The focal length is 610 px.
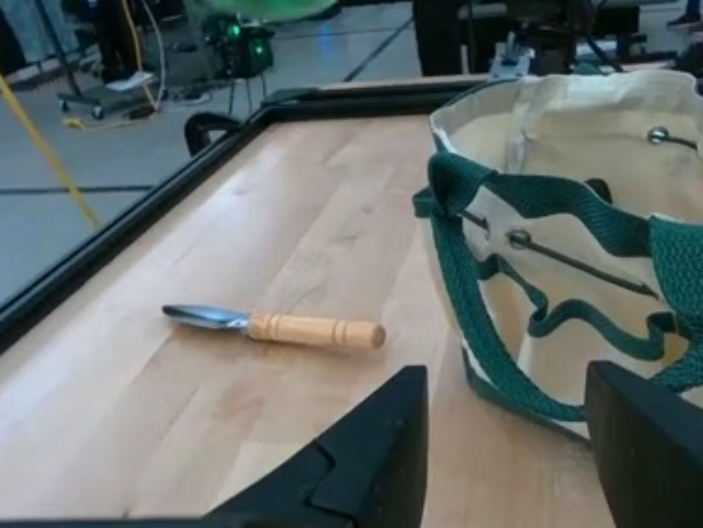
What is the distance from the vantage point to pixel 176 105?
14.305 feet

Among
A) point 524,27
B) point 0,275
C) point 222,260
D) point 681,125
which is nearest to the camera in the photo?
point 681,125

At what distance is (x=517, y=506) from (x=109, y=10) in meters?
4.601

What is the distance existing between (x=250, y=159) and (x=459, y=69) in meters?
0.535

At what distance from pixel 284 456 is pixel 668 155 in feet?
0.764

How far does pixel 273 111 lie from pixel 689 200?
0.641 metres

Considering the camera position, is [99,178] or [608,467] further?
[99,178]

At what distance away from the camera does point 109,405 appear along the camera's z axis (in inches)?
14.45

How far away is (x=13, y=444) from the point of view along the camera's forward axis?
35.4 centimetres

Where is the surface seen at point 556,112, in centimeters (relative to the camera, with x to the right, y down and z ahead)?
(10.0, -7.4, 28.5)

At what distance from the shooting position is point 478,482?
0.868ft

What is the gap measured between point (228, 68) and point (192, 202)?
3.987m

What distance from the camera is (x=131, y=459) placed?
324 millimetres

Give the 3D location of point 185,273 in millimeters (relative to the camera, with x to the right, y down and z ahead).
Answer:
(-126, 8, 495)

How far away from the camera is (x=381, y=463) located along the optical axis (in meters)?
0.068

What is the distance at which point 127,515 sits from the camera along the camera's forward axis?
0.292 m

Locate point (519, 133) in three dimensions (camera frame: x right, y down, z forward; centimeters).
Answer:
(8.3, -6.5, 29.1)

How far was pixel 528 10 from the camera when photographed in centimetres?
67.8

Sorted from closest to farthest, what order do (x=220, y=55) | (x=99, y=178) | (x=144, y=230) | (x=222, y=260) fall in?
(x=222, y=260)
(x=144, y=230)
(x=99, y=178)
(x=220, y=55)

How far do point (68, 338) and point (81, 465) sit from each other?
0.136 m

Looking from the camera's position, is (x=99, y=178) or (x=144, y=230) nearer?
(x=144, y=230)

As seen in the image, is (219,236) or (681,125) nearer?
(681,125)

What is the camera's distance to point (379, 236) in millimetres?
490
